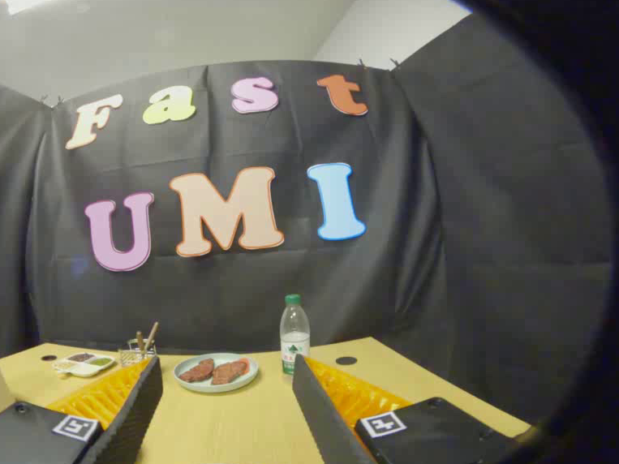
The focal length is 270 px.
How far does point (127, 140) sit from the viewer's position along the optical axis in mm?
873

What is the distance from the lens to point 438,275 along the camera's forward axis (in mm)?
906

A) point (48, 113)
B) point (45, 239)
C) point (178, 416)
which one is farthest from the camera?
point (48, 113)

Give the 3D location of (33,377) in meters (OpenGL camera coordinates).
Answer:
(-0.666, -0.425, -0.285)

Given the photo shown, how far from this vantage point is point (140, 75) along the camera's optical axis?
978 millimetres

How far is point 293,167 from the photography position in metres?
0.960

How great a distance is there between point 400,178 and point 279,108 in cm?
57.4

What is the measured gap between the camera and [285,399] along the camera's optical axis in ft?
1.388

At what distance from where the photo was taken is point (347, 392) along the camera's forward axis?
100mm

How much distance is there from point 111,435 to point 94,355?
0.810 meters

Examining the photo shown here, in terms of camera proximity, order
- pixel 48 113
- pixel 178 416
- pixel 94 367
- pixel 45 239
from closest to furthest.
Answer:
pixel 178 416 → pixel 94 367 → pixel 45 239 → pixel 48 113

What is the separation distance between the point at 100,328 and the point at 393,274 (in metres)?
1.113

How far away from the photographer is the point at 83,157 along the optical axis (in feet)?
2.696

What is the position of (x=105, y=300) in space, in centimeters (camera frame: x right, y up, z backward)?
(-73.6, -28.4, -73.7)

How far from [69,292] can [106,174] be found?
0.588 metres

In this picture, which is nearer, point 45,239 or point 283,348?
point 283,348

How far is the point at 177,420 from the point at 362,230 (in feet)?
2.769

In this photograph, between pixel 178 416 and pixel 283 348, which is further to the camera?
pixel 283 348

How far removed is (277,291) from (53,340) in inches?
38.30

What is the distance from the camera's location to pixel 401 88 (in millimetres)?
1063

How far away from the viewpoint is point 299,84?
1048mm

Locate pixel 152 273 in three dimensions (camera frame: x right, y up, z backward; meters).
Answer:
(-0.541, -0.163, -0.802)

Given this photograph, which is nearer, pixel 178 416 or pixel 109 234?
pixel 178 416
